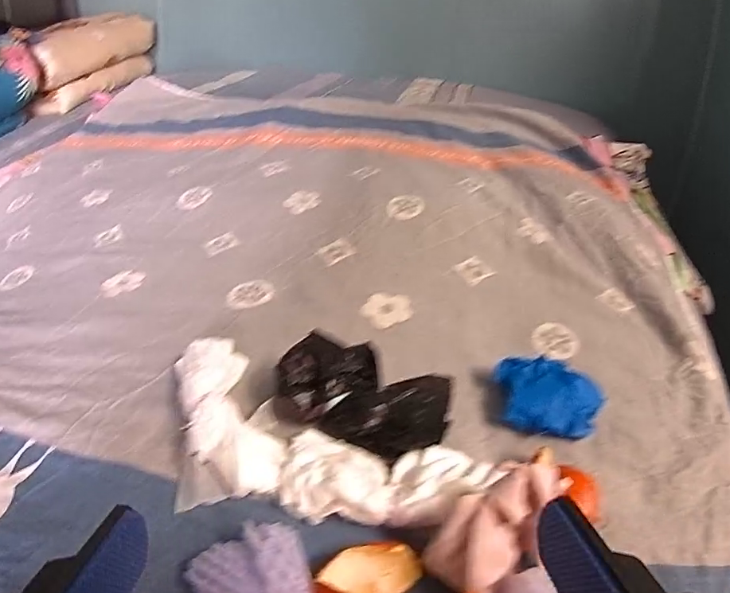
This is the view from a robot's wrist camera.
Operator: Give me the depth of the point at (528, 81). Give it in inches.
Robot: 58.6 inches
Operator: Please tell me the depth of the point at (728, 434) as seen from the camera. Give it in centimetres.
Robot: 32.5 centimetres
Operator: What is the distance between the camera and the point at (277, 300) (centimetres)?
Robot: 46.4 centimetres
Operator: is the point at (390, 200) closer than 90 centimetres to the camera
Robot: Yep
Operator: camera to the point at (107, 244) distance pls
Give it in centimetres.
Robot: 53.9 centimetres
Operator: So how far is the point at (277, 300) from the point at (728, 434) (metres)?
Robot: 0.435 metres
